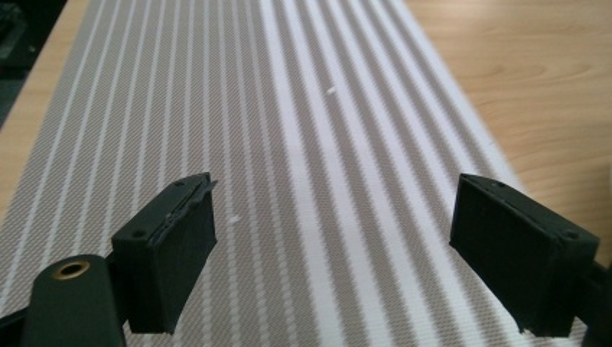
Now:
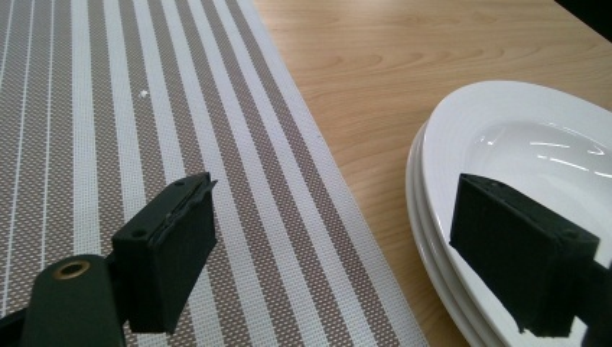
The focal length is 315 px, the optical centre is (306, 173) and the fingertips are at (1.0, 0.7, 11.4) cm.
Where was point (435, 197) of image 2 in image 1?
out of view
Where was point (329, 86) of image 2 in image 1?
[494, 94]
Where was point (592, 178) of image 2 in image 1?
out of view
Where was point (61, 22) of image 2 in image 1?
[256, 26]
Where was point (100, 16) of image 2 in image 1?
[285, 21]
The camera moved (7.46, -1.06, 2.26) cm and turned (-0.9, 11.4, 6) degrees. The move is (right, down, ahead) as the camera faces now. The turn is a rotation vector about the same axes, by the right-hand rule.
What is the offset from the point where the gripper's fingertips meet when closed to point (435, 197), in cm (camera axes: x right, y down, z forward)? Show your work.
Same point in image 1: out of view, so can't triangulate
Estimated depth ≈ 14.4 cm
Right of the camera = (x - centre x) · depth / focal length = (435 - 306) · 14.4 / 315 = 5.9 cm
Down from the camera = (y - centre y) · depth / focal length = (197 - 173) · 14.4 / 315 = 1.1 cm
From the fingertips = (right, down, depth) - fingertips = (5.9, 1.1, 14.4) - (1.0, 0.7, 11.4) = (4.9, 0.4, 3.0) cm
Between the fingers? no
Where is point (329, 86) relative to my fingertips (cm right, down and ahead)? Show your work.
Same point in image 1: (494, 94)
Lens distortion: small
Without the rotation = (494, 94) rotated by (0.9, -11.4, -6) degrees = (409, 81)
Shift in x = 409 - 329 = 80 px
Pixels from centre = 409 - 306 = 103 px
Depth = (focal length · move right - pixels from centre · move ahead) / shift = (315 · 7.46 - 103 · 2.26) / 80 = (2349.9 - 232.78) / 80 = 2117.12 / 80 = 26.5 cm
Right of the camera = (x - centre x) · depth / focal length = (329 - 306) · 26.5 / 315 = 1.9 cm
Down from the camera = (y - centre y) · depth / focal length = (86 - 173) · 26.5 / 315 = -7.3 cm
From the fingertips = (right, down, depth) - fingertips = (1.9, -7.3, 26.5) - (1.0, 0.7, 11.4) = (0.9, -8.0, 15.1) cm
Between the fingers? no
